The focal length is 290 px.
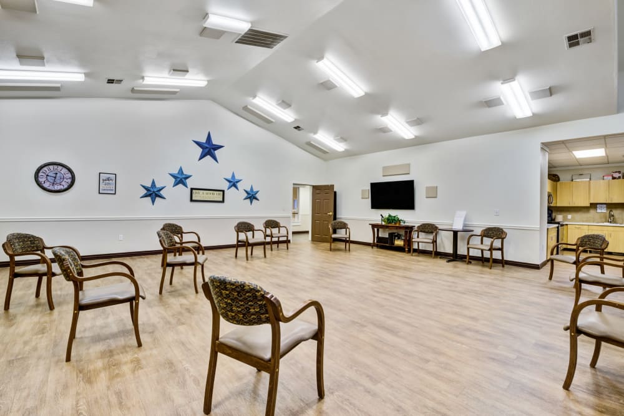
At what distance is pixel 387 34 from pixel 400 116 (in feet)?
8.47

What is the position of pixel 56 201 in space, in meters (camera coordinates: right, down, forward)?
(-5.23, -0.13, 5.97)

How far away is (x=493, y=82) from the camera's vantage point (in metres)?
4.73

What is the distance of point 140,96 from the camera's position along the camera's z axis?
6.58 meters

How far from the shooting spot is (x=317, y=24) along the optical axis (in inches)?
163

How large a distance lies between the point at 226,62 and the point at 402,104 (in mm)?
3494

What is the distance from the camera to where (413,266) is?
610 centimetres

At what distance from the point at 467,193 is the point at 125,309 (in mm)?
6987

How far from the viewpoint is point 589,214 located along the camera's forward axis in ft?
27.7

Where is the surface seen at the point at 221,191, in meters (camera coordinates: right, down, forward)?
(-2.49, -0.47, 8.07)

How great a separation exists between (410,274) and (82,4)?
5846 millimetres

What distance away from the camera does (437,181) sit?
748 centimetres

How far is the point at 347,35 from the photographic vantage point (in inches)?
168

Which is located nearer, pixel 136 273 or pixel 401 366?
pixel 401 366

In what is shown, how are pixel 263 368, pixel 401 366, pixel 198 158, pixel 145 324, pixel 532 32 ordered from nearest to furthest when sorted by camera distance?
pixel 263 368 < pixel 401 366 < pixel 145 324 < pixel 532 32 < pixel 198 158

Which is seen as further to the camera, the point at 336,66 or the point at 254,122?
the point at 254,122

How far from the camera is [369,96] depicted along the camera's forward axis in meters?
5.88

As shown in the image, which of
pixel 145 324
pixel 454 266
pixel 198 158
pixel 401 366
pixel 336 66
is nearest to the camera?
pixel 401 366

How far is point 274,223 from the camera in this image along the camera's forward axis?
813cm

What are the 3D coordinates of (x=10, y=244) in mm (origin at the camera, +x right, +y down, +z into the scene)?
(-3574, 430, 3465)

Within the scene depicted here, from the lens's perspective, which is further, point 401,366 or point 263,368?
point 401,366

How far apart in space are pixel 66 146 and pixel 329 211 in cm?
687

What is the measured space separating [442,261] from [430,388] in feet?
16.9
